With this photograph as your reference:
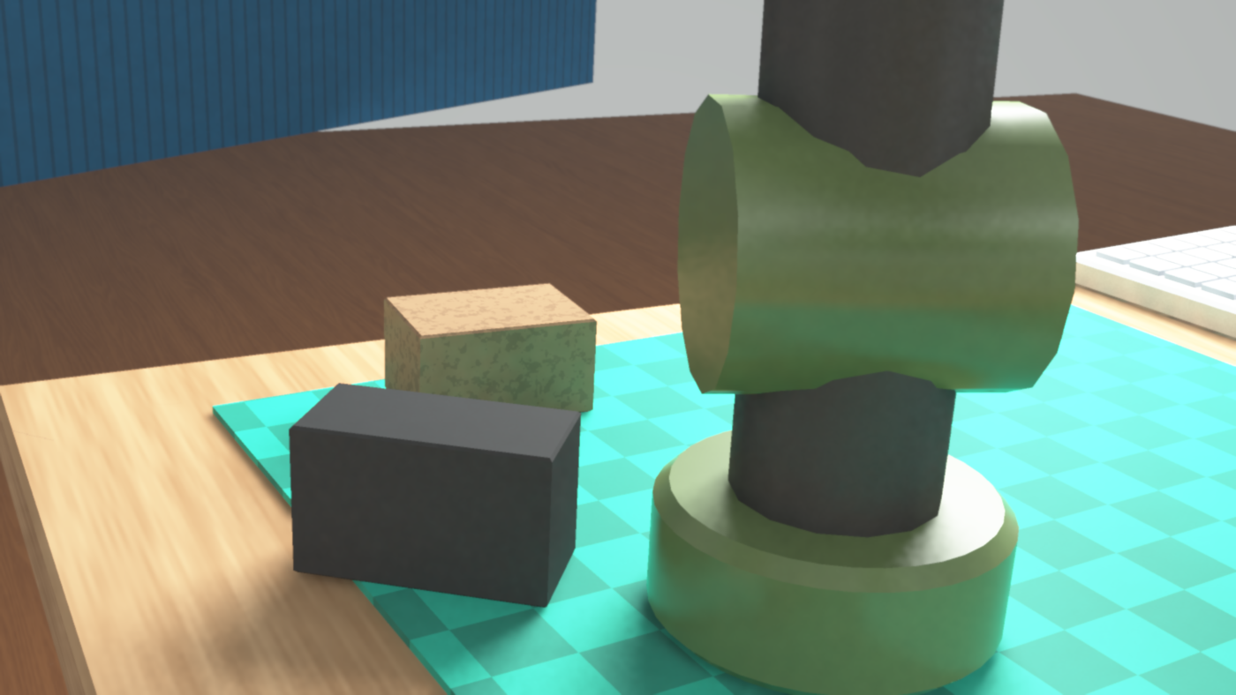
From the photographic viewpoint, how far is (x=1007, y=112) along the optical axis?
0.33 meters

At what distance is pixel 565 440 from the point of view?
36.5cm

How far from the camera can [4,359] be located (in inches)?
106.19

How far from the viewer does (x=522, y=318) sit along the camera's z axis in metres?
0.48

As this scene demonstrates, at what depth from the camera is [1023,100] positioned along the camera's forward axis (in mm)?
6079

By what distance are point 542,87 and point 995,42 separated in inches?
215.98

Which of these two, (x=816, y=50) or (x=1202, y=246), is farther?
(x=1202, y=246)

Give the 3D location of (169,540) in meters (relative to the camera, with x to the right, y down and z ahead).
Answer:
(-0.124, 0.053, 0.396)

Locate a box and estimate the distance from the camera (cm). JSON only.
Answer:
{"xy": [493, 347], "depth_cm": 46.7}

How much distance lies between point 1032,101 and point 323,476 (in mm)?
6062

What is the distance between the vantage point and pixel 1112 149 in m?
5.15

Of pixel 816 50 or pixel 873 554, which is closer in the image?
pixel 816 50

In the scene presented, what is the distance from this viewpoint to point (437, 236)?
363.8 cm

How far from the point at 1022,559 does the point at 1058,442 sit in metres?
0.09

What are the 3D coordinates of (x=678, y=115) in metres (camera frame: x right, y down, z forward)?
(0.226, -0.871, 5.373)

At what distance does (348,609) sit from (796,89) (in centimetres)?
17.2

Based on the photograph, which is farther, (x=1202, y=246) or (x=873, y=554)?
(x=1202, y=246)

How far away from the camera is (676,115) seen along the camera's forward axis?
5.36 metres
